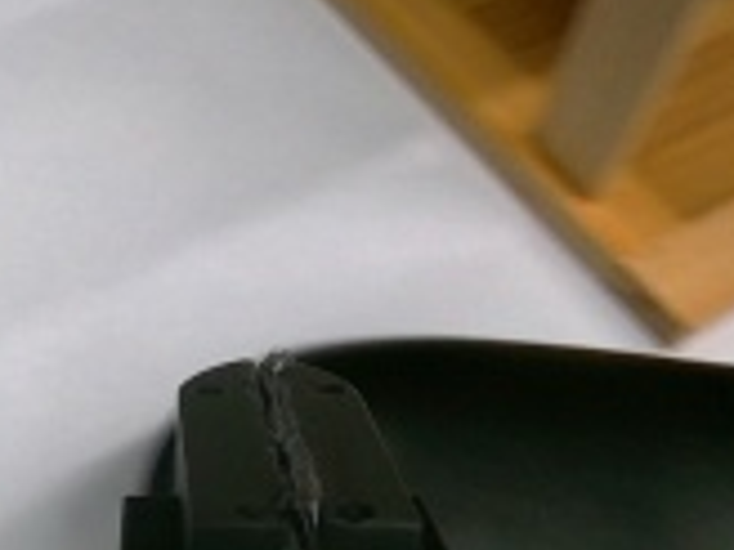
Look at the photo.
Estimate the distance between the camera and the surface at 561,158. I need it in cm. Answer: 23.3 centimeters
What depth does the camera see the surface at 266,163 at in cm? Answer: 24.1 centimeters
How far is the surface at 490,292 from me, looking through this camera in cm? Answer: 22.7 centimeters
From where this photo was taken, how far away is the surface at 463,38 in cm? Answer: 26.4 centimeters
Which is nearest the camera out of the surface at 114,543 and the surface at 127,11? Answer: the surface at 114,543
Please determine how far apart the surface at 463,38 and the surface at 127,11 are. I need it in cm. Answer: 8.9 centimeters
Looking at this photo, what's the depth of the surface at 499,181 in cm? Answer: 24.4 centimeters
